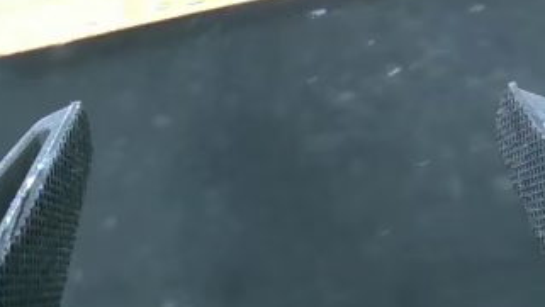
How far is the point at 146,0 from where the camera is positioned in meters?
0.468

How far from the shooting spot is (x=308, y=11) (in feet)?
1.721

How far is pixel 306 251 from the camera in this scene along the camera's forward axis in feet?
1.396

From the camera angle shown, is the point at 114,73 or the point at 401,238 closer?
the point at 401,238

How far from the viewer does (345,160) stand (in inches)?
18.22

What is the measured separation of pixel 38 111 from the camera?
44.8cm

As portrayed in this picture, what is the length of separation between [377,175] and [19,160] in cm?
38.8

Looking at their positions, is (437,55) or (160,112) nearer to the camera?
(160,112)

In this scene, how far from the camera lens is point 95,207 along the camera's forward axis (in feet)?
1.376

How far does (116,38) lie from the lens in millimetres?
489

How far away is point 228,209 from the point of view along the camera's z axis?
17.03 inches

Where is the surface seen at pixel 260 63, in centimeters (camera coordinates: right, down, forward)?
(-1.1, -8.2, 49.4)

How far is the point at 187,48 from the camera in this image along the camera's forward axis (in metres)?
0.491

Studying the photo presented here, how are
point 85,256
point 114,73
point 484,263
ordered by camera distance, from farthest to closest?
point 114,73 > point 484,263 > point 85,256

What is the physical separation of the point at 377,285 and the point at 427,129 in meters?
0.147

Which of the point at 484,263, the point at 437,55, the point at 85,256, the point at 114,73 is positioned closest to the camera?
the point at 85,256

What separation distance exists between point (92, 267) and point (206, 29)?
0.234 m

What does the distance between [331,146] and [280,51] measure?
4.08 inches

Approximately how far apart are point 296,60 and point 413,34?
0.119 metres

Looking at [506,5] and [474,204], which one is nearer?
[474,204]

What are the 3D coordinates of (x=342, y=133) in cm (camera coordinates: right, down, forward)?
(5.9, -1.8, 47.3)

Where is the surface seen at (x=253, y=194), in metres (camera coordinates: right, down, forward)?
(-0.015, 0.032, 0.440)

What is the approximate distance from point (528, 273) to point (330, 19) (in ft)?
0.914
